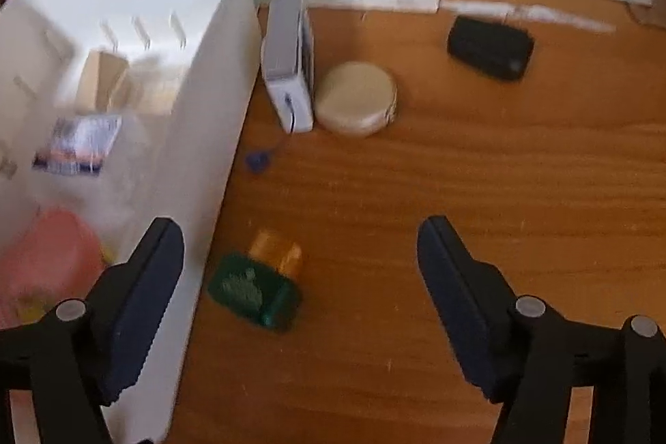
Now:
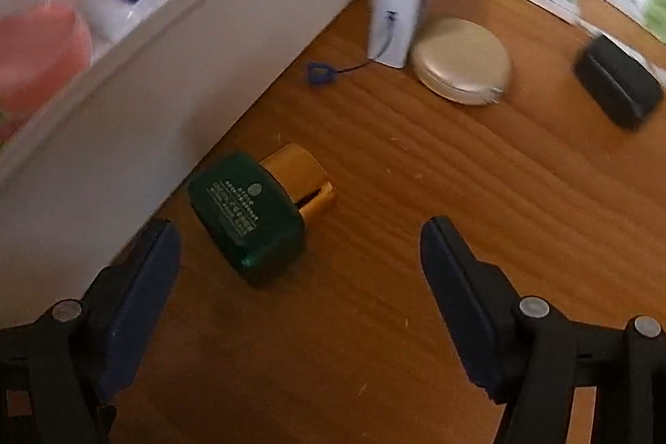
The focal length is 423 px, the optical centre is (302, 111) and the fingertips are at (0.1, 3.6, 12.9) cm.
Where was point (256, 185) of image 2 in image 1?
[249, 269]
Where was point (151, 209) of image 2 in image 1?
[188, 316]
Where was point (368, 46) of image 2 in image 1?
[281, 123]
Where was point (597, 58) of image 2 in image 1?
[463, 38]
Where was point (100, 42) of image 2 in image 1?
[93, 216]
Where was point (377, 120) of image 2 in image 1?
[312, 177]
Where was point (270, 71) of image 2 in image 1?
[223, 175]
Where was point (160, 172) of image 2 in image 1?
[183, 291]
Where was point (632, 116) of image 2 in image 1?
[511, 71]
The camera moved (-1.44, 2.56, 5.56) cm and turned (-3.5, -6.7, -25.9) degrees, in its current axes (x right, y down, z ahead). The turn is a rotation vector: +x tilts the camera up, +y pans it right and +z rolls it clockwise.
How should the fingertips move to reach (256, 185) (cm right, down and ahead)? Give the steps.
Same point in image 1: (249, 269)
Lens distortion: too large to triangulate
Depth ≈ 13.4 cm
Right of the camera = (x - centre x) * depth / focal length = (256 - 302) * 13.4 / 423 = -1.5 cm
Down from the camera = (y - centre y) * depth / focal length = (185 - 111) * 13.4 / 423 = 2.3 cm
Offset = (right, down, depth) - fingertips = (-1.5, 2.3, 13.4) - (0.1, 3.6, 12.9) = (-1.6, -1.3, 0.5) cm
Between the fingers? maybe
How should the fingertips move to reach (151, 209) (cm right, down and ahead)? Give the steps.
Same point in image 1: (188, 316)
Lens distortion: too large to triangulate
Depth ≈ 15.7 cm
Right of the camera ≈ -6.0 cm
Down from the camera ≈ 3.9 cm
Offset = (right, down, depth) - fingertips = (-6.0, 3.9, 15.7) - (0.1, 3.6, 12.9) = (-6.1, 0.3, 2.8) cm
Between the fingers? no
